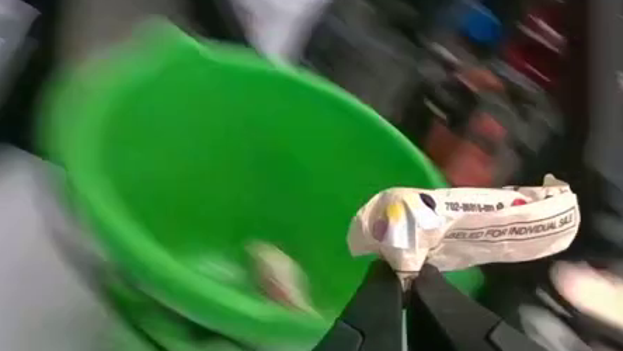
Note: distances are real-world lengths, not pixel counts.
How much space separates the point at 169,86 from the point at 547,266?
271 mm

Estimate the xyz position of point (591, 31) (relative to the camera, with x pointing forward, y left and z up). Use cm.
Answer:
(28.7, -18.3, 9.4)

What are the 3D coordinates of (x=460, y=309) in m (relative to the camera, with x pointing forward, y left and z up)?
(0.076, -0.026, -0.023)

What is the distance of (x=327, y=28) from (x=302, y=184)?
239.7cm

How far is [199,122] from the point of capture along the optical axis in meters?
0.23

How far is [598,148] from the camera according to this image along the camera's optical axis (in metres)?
0.26

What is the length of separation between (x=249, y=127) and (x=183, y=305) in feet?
0.42

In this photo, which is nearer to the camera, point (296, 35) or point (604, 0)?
point (604, 0)

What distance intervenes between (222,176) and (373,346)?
19.5 cm

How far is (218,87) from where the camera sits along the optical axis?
8.94 inches

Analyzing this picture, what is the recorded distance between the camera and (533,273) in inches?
12.31

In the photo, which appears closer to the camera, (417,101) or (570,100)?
(570,100)

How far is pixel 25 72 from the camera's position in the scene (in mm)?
278

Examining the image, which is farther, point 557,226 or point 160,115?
point 160,115

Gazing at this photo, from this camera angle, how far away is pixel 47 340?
22.0 cm

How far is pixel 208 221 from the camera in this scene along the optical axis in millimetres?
256

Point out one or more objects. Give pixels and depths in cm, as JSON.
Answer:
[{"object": "pale candy", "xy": [469, 219], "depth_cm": 10.1}]

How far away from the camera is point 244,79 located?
0.754ft
